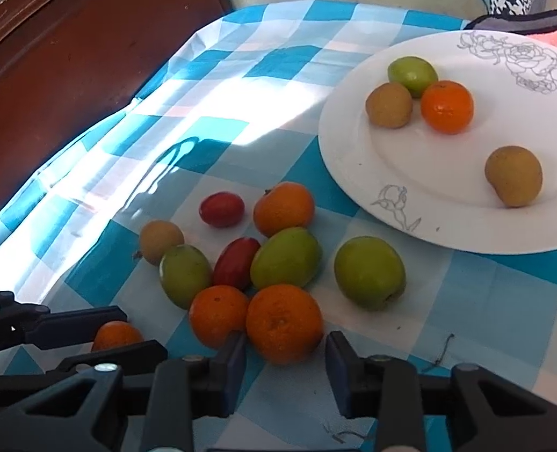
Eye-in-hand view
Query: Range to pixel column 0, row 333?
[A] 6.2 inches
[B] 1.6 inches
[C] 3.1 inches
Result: A
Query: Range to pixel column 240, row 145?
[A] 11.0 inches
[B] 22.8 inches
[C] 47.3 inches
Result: A
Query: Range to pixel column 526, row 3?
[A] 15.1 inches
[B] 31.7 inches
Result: A
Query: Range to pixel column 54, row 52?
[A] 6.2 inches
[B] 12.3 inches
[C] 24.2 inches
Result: B
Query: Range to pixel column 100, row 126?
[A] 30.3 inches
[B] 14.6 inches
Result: B
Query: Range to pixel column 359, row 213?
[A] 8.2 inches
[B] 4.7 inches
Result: A
